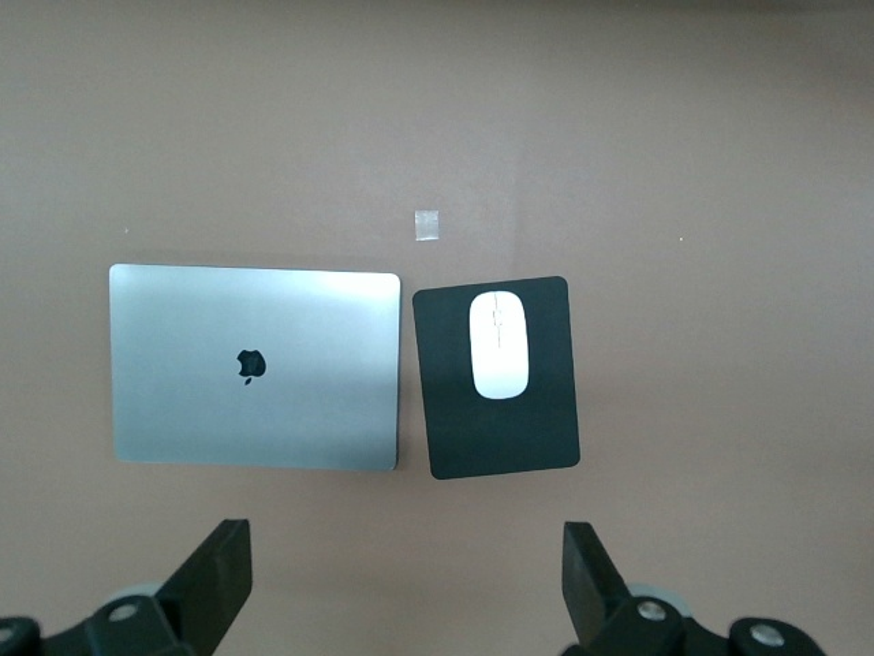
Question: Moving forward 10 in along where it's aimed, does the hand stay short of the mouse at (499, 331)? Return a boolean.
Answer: true

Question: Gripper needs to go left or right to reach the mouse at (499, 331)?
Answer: right

